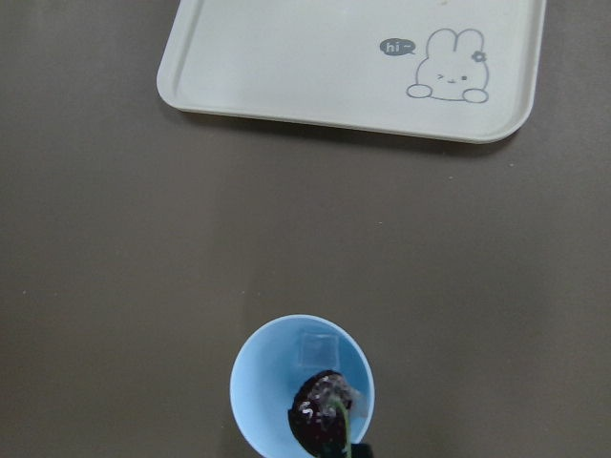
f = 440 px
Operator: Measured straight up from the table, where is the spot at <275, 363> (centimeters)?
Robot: It's 5.3 cm up.
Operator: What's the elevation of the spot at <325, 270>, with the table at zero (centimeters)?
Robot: It's 0.0 cm up.
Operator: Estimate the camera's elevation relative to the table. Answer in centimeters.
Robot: The camera is at 32.0 cm.
